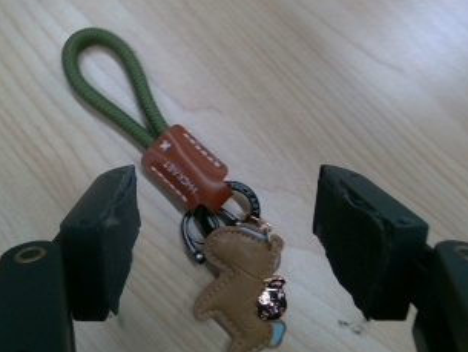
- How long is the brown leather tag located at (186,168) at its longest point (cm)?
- 3.9 centimetres
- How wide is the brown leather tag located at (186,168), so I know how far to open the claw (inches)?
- 0.9 inches
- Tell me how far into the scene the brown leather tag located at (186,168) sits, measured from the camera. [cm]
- 14.1 centimetres
